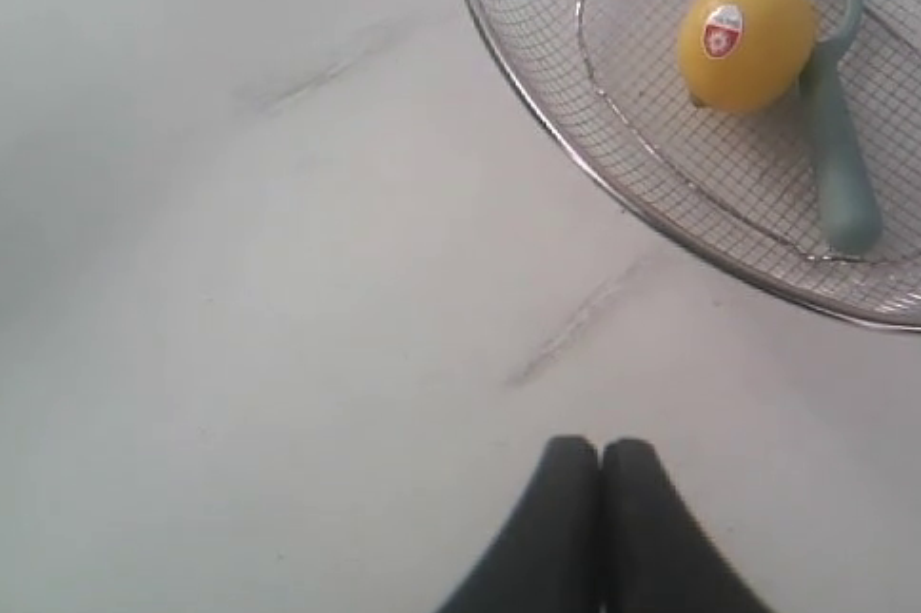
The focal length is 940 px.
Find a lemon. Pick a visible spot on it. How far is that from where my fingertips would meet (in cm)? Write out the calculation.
Where the fingertips would meet: at (588, 510), depth ≈ 12.0 cm
Lemon: at (748, 31), depth ≈ 39.5 cm
Ahead = object depth − fingertip depth = 39.5 − 12.0 = 27.5 cm
Right of the fingertips ≈ 6.6 cm
Down from the fingertips ≈ -12.9 cm
Straight-line distance = √(ahead² + right² + down²) = √(27.5² + 6.6² + (-12.9)²) = 31.1 cm
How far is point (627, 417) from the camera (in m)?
0.40
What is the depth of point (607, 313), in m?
0.42
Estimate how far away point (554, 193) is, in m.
0.44
